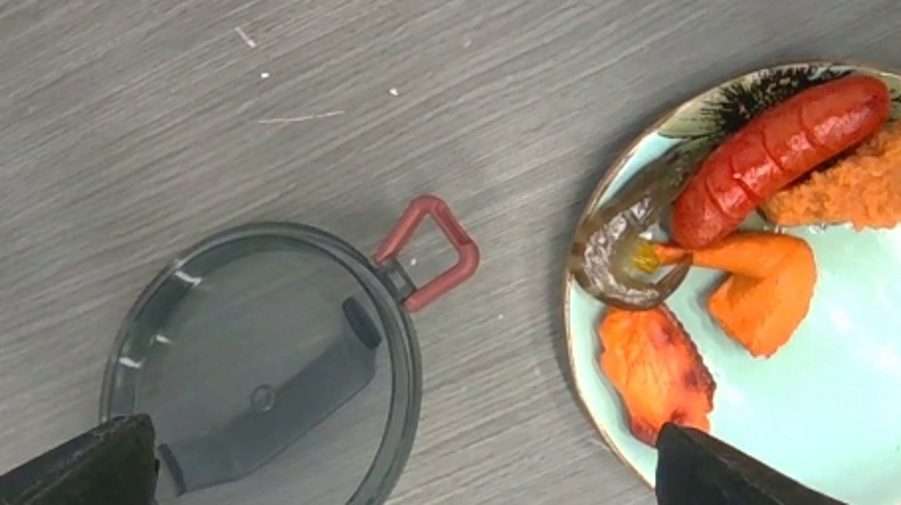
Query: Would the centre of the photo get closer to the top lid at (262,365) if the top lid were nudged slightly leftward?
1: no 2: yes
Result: 1
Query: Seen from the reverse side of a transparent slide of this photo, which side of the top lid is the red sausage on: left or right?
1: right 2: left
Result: 2
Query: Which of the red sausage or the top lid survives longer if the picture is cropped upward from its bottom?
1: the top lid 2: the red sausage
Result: 2
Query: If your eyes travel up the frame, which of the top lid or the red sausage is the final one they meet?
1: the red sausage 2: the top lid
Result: 1
